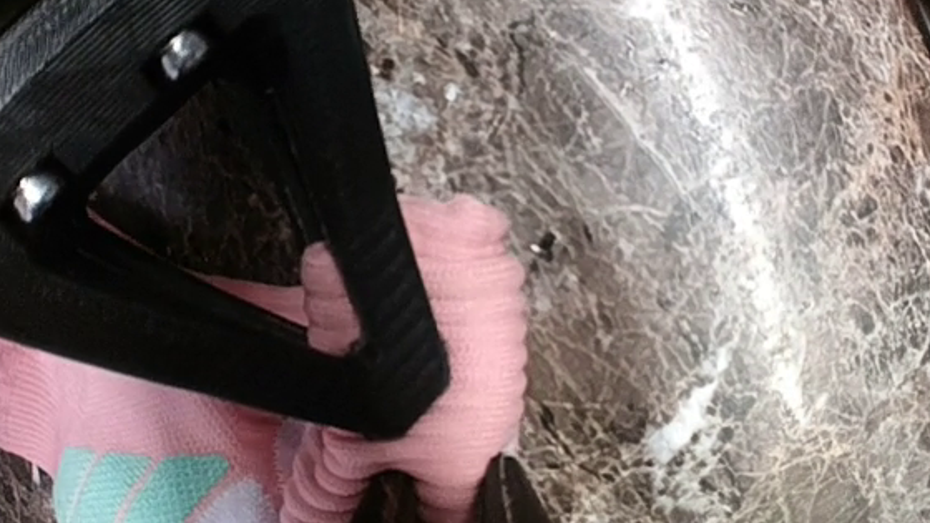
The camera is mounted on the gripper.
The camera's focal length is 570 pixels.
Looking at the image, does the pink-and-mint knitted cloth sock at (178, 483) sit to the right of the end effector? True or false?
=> False.
